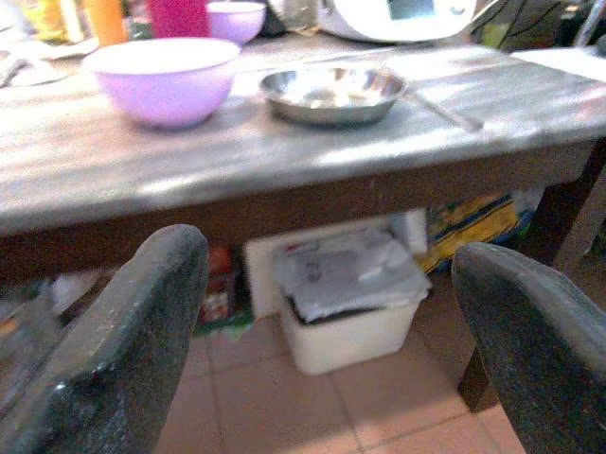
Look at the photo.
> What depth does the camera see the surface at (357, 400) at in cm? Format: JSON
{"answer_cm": 85.9}
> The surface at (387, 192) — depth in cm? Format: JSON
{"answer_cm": 36.2}
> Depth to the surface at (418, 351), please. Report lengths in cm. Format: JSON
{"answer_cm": 95.1}
